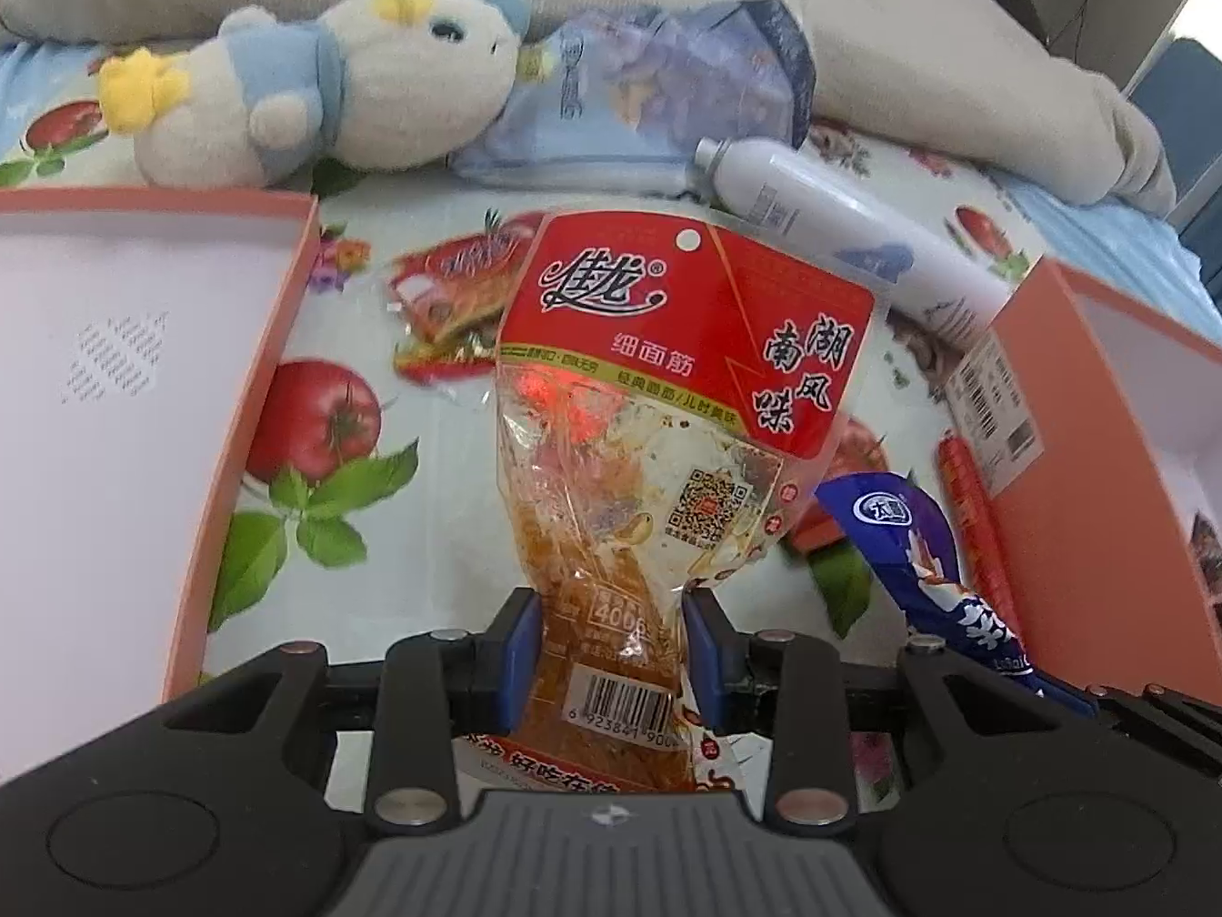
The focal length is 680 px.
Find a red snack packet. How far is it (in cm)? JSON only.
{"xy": [672, 373], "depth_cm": 16.0}
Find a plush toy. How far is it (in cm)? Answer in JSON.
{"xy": [405, 69], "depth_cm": 30.7}
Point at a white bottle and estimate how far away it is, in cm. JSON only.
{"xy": [824, 216], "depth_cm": 39.7}
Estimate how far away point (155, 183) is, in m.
0.280
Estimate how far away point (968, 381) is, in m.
0.376
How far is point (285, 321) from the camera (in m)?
0.282
